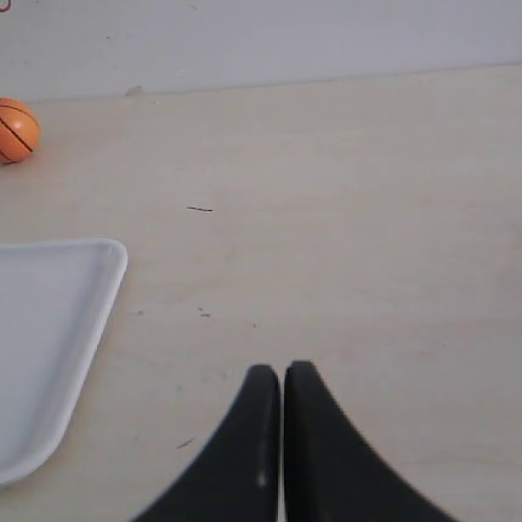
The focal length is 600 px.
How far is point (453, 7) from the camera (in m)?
0.599
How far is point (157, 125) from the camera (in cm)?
60.7
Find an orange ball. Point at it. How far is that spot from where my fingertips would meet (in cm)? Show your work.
Where the fingertips would meet: pixel (287, 414), depth ≈ 12.0 cm
Orange ball: pixel (3, 125), depth ≈ 53.8 cm
Ahead = object depth - fingertip depth = 53.8 - 12.0 = 41.8 cm
Right of the fingertips ≈ -24.9 cm
Down from the fingertips ≈ -14.2 cm
Distance = √(ahead² + right² + down²) = √(41.8² + (-24.9)² + (-14.2)²) = 50.7 cm
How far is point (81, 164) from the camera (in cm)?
55.7
